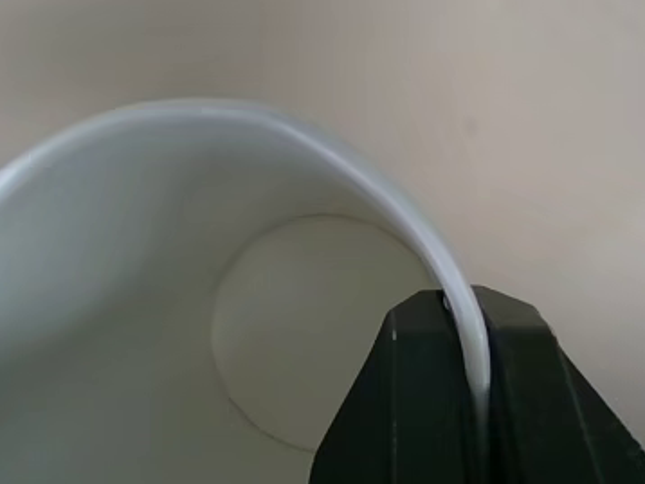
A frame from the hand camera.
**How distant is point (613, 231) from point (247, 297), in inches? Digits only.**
3.5

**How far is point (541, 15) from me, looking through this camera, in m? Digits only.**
0.174

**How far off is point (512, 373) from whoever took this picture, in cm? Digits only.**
6.7

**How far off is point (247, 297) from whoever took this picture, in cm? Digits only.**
15.9

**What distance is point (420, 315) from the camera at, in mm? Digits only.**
77

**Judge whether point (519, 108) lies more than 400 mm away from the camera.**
nope

